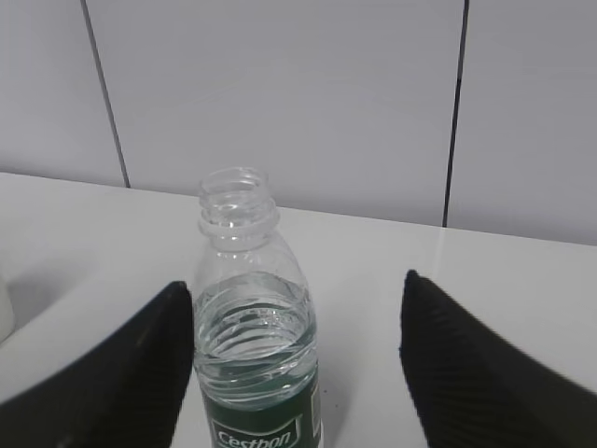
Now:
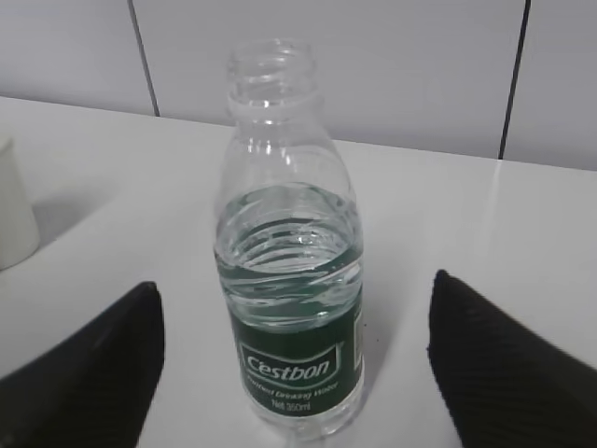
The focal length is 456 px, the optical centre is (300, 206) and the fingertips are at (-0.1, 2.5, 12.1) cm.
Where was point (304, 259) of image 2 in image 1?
[269, 340]
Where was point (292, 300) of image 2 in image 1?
[258, 378]
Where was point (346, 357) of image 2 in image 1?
[305, 428]
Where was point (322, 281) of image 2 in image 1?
[284, 360]
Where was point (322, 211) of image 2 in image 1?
[282, 297]
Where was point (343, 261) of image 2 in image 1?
[303, 342]
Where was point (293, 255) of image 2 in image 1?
[259, 337]
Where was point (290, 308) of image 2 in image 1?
[257, 385]
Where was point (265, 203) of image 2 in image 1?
[233, 292]
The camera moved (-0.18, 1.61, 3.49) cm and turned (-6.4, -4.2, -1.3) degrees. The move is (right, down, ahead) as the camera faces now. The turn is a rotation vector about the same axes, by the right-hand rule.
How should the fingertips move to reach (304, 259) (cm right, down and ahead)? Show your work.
Match in image 1: (269, 340)
Lens distortion: small
Without the rotation = (269, 340) rotated by (6.4, 4.2, 1.3) degrees = (300, 286)
Shift in y = 286 − 259 = 27 px
Pixels from centre = 286 − 206 = 80 px
Depth = (focal length × move down − pixels from centre × move ahead) ÷ shift = (456 × 1.61 − 80 × 3.49) ÷ 27 = (734.16 − 279.2) ÷ 27 = 454.96 ÷ 27 = 16.9 cm
Right of the camera = (x − centre x) × depth ÷ focal length = (304 − 300) × 16.9 ÷ 456 = 0.1 cm
Down from the camera = (y − centre y) × depth ÷ focal length = (259 − 206) × 16.9 ÷ 456 = 2.0 cm
Offset = (right, down, depth) − fingertips = (0.1, 2.0, 16.9) − (-0.1, 2.5, 12.1) = (0.2, -0.5, 4.8) cm
Between the fingers? no
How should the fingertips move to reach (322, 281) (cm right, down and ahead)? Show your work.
Match in image 1: (284, 360)
Lens distortion: small
Without the rotation = (284, 360) rotated by (6.4, 4.2, 1.3) degrees = (315, 305)
Shift in y = 305 − 281 = 24 px
Pixels from centre = 305 − 206 = 99 px
Depth = (focal length × move down − pixels from centre × move ahead) ÷ shift = (456 × 1.61 − 99 × 3.49) ÷ 24 = (734.16 − 345.51) ÷ 24 = 388.65 ÷ 24 = 16.2 cm
Right of the camera = (x − centre x) × depth ÷ focal length = (322 − 300) × 16.2 ÷ 456 = 0.8 cm
Down from the camera = (y − centre y) × depth ÷ focal length = (281 − 206) × 16.2 ÷ 456 = 2.7 cm
Offset = (right, down, depth) − fingertips = (0.8, 2.7, 16.2) − (-0.1, 2.5, 12.1) = (0.9, 0.2, 4.1) cm
Between the fingers? no
